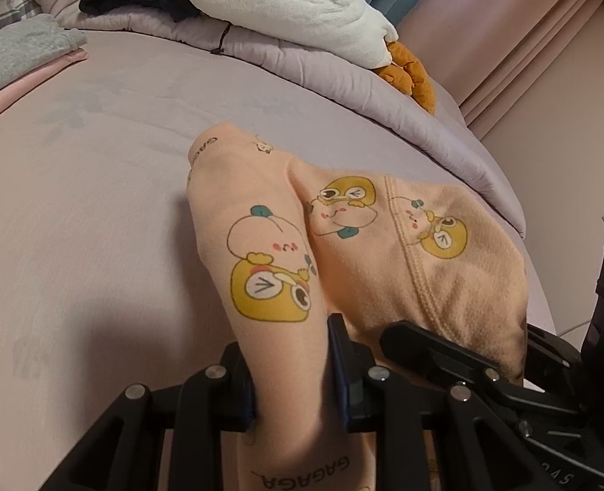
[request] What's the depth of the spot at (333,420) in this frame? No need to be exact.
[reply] about 8 centimetres
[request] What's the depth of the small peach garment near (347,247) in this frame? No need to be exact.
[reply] about 13 centimetres
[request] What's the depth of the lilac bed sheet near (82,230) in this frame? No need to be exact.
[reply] about 15 centimetres
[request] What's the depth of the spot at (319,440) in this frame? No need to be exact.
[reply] about 7 centimetres
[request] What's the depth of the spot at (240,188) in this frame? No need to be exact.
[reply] about 11 centimetres
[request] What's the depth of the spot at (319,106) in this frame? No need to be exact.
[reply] about 44 centimetres
